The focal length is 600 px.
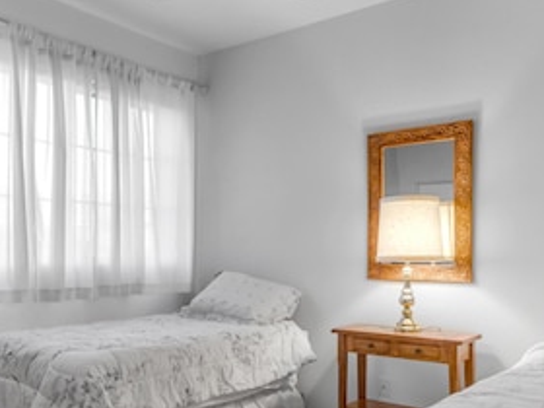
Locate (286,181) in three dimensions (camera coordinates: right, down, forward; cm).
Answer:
(8, -15, 439)

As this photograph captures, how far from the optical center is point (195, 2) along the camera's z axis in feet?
12.8

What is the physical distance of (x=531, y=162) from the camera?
140 inches

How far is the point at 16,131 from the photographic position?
3.30 m

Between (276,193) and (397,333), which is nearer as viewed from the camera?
(397,333)

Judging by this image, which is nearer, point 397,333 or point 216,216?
point 397,333

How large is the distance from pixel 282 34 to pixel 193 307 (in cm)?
206

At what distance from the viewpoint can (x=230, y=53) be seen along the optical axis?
4.75 m

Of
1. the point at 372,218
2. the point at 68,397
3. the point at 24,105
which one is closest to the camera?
the point at 68,397

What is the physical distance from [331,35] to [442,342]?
85.1 inches

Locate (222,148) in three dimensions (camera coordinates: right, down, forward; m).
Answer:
(-0.40, -0.42, 4.73)

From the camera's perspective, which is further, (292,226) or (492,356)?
(292,226)

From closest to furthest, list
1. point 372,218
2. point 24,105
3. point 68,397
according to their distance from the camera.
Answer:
1. point 68,397
2. point 24,105
3. point 372,218

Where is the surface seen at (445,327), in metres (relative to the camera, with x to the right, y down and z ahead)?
(1.01, 0.74, 3.74)

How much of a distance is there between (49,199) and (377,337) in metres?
2.08

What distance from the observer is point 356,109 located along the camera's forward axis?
4.14 metres

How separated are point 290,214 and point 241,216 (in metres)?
0.42

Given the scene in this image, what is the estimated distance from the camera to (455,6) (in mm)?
3835

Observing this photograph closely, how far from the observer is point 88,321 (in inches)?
146

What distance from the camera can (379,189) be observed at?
3961mm

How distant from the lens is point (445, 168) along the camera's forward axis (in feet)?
12.4

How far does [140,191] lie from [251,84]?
1195 millimetres

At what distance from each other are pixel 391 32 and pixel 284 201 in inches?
50.4
